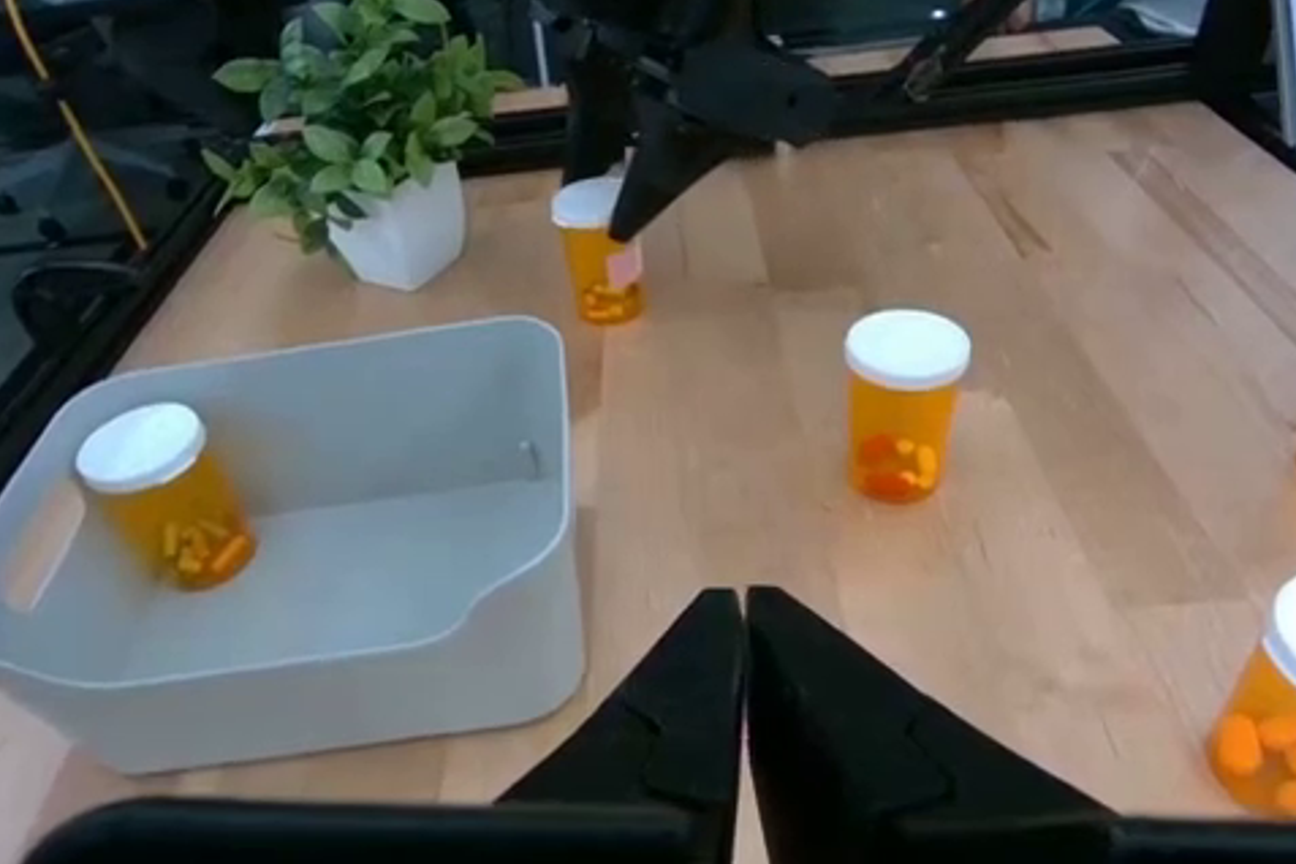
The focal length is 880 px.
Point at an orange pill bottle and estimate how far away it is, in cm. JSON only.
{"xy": [150, 471], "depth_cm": 32.3}
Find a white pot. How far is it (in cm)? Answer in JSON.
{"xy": [398, 245], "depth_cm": 49.3}
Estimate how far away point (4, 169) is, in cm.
293.3
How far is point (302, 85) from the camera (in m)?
0.44
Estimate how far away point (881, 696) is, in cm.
7.5
